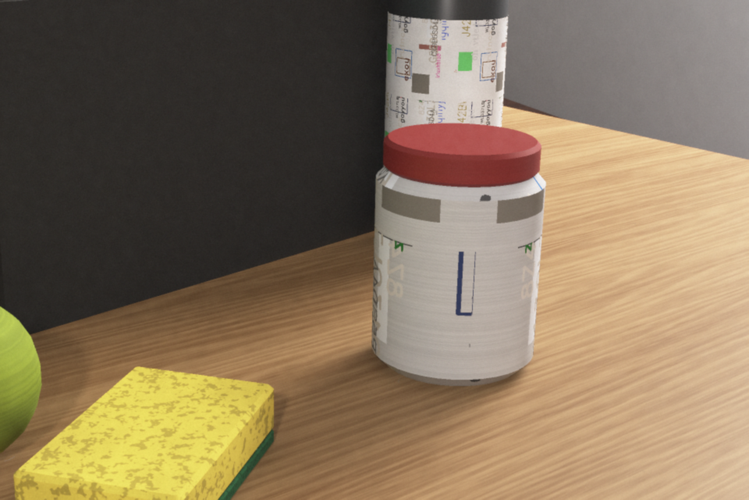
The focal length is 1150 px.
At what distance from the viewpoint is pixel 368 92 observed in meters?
0.755

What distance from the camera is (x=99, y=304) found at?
62.8 centimetres

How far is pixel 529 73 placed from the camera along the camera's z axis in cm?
540.7

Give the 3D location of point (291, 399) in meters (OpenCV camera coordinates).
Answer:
(-0.038, 0.069, 0.533)

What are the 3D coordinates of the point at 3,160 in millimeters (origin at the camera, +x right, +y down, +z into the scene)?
(-182, -44, 565)

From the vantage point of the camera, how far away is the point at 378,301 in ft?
1.839

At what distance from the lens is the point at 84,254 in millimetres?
614

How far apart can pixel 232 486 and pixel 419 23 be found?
1.155 feet

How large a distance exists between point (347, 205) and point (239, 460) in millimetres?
336

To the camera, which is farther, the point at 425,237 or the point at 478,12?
the point at 478,12

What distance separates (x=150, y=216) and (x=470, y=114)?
0.209 metres

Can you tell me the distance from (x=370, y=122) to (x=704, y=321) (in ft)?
0.835

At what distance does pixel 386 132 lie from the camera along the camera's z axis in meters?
0.744

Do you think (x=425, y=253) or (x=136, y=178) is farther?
(x=136, y=178)

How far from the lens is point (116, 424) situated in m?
0.445

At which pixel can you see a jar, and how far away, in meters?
[457, 252], 0.525 meters

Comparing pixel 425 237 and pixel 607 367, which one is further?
pixel 607 367

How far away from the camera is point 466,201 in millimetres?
517
